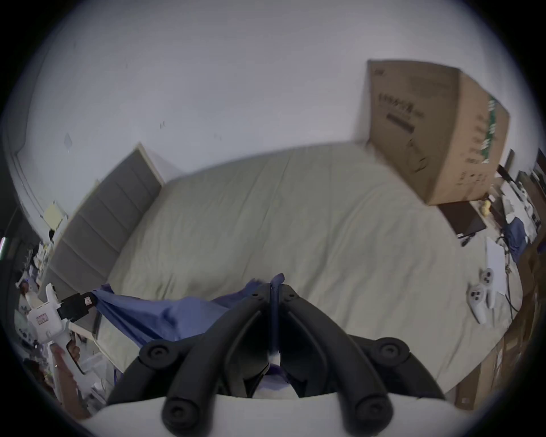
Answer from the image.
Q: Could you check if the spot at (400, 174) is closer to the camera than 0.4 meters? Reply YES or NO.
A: NO.
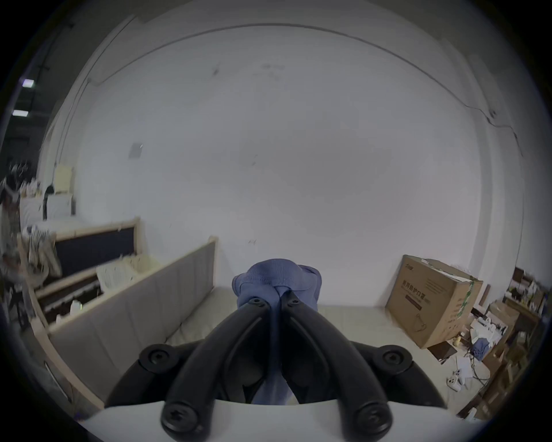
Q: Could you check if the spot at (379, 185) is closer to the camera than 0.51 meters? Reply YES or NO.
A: NO.
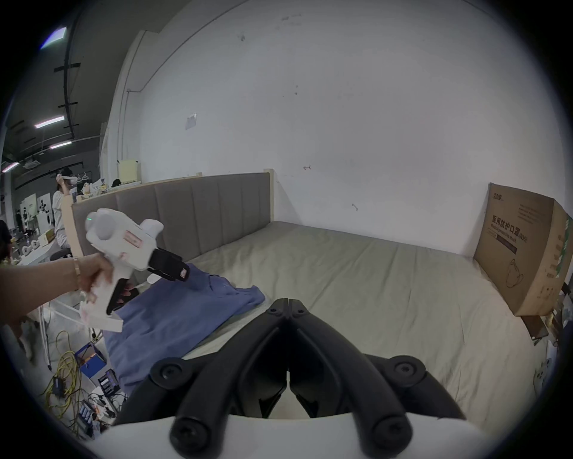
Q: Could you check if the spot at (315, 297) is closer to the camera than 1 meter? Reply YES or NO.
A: YES.
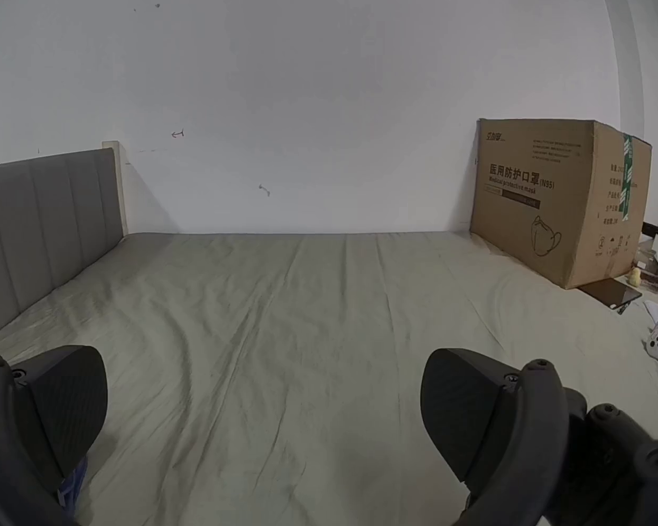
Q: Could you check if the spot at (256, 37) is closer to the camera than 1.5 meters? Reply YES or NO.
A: YES.
